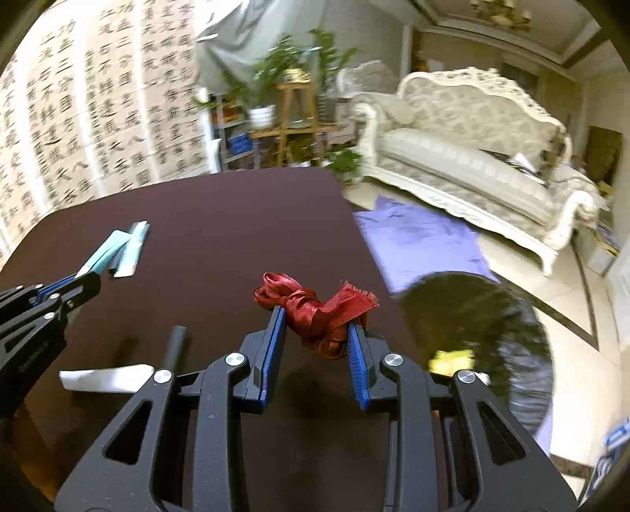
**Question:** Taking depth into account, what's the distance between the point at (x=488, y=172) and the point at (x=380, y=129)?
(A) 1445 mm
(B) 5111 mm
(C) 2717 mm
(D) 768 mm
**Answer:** (D) 768 mm

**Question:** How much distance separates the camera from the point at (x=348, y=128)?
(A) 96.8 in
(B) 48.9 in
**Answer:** (A) 96.8 in

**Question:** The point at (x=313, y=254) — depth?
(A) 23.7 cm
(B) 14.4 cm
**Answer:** (A) 23.7 cm

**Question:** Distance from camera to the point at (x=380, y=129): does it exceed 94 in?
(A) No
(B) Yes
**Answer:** (A) No

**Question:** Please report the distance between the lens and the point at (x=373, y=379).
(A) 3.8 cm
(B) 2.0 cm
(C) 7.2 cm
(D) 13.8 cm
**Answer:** (C) 7.2 cm

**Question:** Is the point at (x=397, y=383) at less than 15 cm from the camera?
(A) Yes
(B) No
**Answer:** (A) Yes

